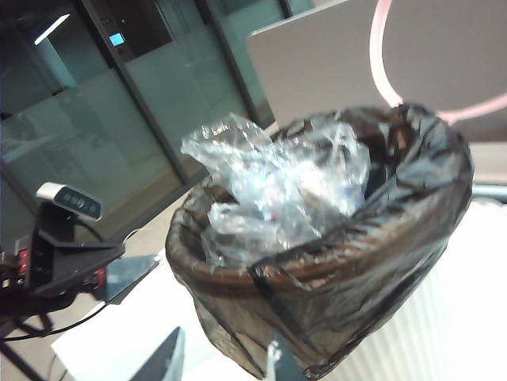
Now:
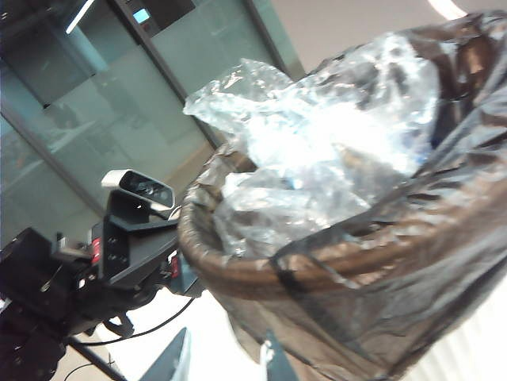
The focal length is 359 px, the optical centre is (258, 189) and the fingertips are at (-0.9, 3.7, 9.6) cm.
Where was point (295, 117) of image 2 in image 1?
[272, 166]
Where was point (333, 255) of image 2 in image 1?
[294, 267]
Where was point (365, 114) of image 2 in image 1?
[322, 172]
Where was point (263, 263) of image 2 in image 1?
[243, 271]
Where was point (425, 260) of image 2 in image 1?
[355, 272]
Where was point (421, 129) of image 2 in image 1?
[358, 186]
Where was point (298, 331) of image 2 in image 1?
[264, 324]
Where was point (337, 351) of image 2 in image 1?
[292, 341]
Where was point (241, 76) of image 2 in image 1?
[227, 126]
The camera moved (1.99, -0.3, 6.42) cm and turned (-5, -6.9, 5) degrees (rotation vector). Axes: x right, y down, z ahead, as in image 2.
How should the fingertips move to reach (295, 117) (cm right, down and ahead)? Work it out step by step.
Same point in image 1: (272, 166)
Lens distortion: small
Corrected for the turn = (272, 166) rotated by (5, 6.9, -5) degrees = (313, 131)
Disparity in x = 313 - 295 = 18 px
Pixels from centre = 313 - 258 = 55 px
Depth = (focal length · move right - pixels from centre · move ahead) / disparity = (359 · 1.99 - 55 · 6.42) / 18 = (714.41 - 353.1) / 18 = 361.31 / 18 = 20.1 cm
Right of the camera = (x - centre x) · depth / focal length = (295 - 258) · 20.1 / 359 = 2.1 cm
Down from the camera = (y - centre y) · depth / focal length = (117 - 189) · 20.1 / 359 = -4.0 cm
Offset = (right, down, depth) - fingertips = (2.1, -4.0, 20.1) - (-0.9, 3.7, 9.6) = (3.0, -7.7, 10.5) cm
If I closed now, would that point be between the fingertips? no
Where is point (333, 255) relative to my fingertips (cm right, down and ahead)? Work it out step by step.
Same point in image 1: (294, 267)
Lens distortion: small, but there's too little parallax to triangulate reliably
Estimated depth ≈ 14.5 cm
Right of the camera = (x - centre x) · depth / focal length = (333 - 258) · 14.5 / 359 = 3.0 cm
Down from the camera = (y - centre y) · depth / focal length = (255 - 189) · 14.5 / 359 = 2.7 cm
Offset = (right, down, depth) - fingertips = (3.0, 2.7, 14.5) - (-0.9, 3.7, 9.6) = (3.9, -1.0, 4.9) cm
If I closed now, would that point be between the fingertips? no
